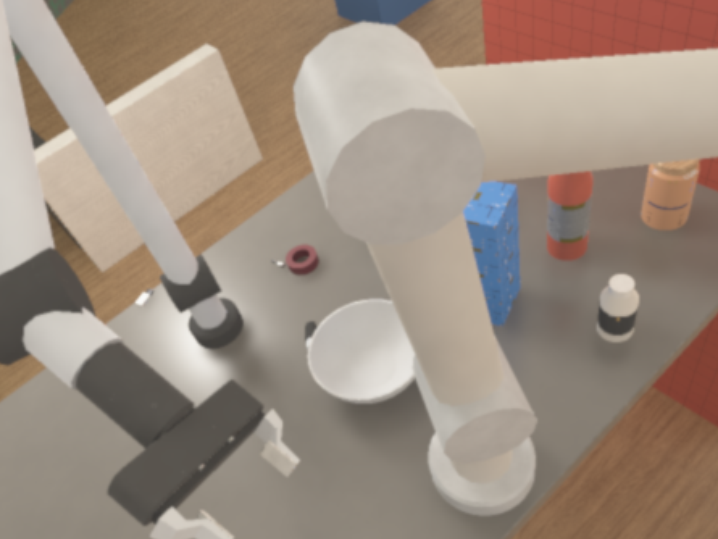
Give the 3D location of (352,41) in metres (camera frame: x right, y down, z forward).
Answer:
(-0.004, -0.142, 0.410)

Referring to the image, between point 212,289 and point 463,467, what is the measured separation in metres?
0.447

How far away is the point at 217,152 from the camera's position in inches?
105.16

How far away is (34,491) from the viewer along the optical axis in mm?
919

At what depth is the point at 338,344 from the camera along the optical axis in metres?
0.956

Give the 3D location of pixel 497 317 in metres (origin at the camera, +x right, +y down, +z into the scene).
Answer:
(0.199, 0.069, 0.926)

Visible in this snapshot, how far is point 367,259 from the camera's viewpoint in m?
1.087

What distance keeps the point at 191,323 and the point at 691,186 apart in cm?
77.5

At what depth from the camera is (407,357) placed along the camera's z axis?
3.039 ft

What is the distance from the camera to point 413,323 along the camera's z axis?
0.528 meters

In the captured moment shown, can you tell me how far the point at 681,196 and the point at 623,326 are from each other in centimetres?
22.7

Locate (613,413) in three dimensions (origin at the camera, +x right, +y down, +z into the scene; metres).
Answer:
(0.324, 0.184, 0.816)

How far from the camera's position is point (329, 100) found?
38.6 centimetres

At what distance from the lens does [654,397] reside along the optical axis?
174.8cm

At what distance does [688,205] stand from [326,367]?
582 millimetres

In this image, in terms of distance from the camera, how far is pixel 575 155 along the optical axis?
1.398 feet
